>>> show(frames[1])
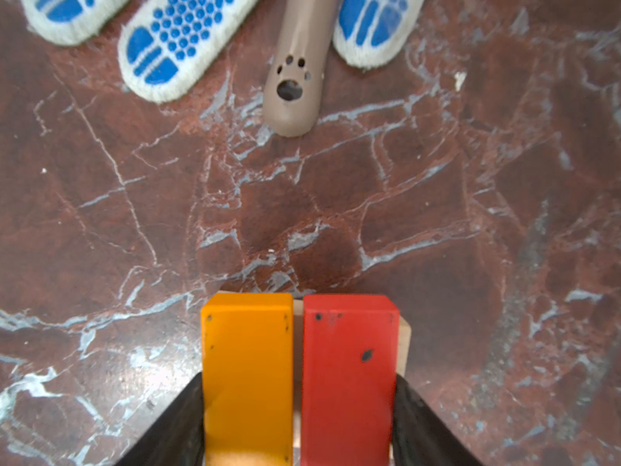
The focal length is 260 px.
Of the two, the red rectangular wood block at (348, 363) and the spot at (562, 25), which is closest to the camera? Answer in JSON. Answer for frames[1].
{"answer": "red rectangular wood block at (348, 363)"}

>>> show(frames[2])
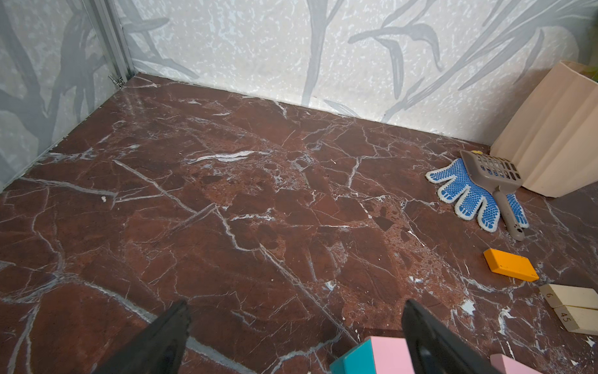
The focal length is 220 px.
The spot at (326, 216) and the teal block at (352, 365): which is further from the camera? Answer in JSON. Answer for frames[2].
{"answer": "spot at (326, 216)"}

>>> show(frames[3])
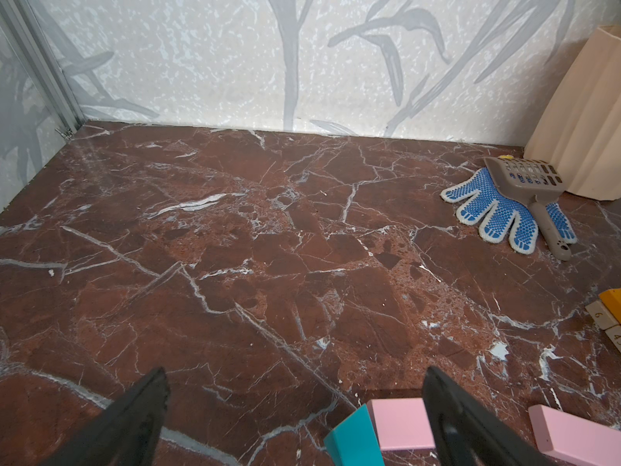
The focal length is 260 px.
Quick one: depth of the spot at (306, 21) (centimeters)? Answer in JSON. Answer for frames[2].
{"answer_cm": 41.4}

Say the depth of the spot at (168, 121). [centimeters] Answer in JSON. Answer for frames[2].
{"answer_cm": 36.4}

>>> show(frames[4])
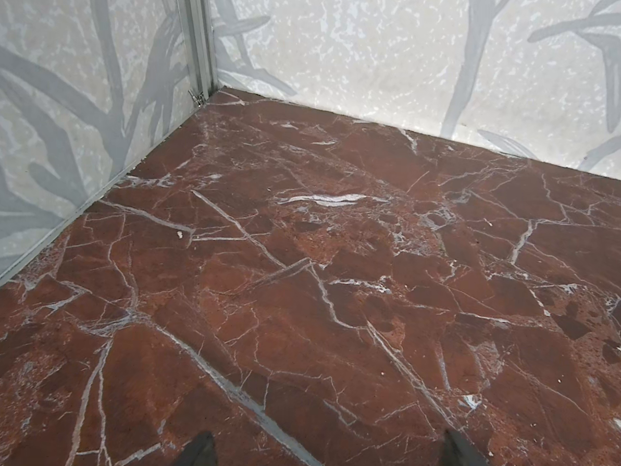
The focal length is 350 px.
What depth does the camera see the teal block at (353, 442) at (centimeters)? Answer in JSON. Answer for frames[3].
{"answer_cm": 17.7}

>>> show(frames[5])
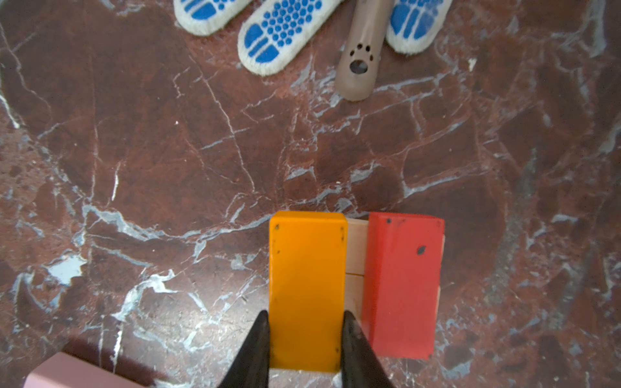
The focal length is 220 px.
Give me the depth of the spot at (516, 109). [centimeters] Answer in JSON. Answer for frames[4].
{"answer_cm": 49.1}

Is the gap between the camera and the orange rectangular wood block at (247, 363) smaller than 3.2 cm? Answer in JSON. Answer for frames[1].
{"answer": false}

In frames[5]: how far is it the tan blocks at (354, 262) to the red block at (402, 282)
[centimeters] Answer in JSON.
{"answer_cm": 2.3}

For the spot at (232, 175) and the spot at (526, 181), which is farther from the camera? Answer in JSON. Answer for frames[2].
{"answer": "spot at (526, 181)"}

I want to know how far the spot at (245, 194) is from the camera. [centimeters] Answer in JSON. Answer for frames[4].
{"answer_cm": 38.8}

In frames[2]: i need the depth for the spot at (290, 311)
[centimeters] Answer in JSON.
{"answer_cm": 22.2}

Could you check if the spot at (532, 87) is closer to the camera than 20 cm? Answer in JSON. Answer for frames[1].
{"answer": true}

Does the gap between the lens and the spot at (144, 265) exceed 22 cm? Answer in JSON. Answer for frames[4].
{"answer": true}

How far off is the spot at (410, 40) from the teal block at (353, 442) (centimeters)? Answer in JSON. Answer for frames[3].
{"answer_cm": 51.7}

